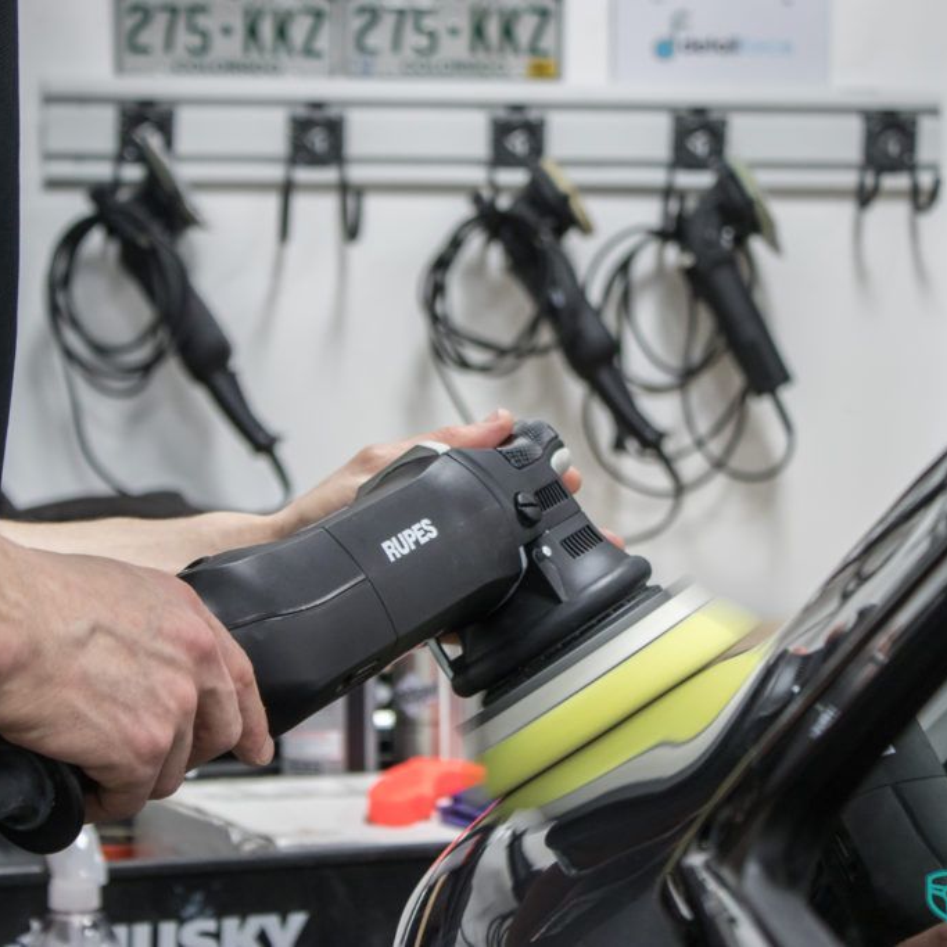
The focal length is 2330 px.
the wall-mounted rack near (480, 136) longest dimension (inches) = 44
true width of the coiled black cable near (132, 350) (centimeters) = 17
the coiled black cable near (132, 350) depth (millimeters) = 2896
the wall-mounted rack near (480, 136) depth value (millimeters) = 2951
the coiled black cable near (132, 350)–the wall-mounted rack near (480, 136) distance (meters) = 0.51
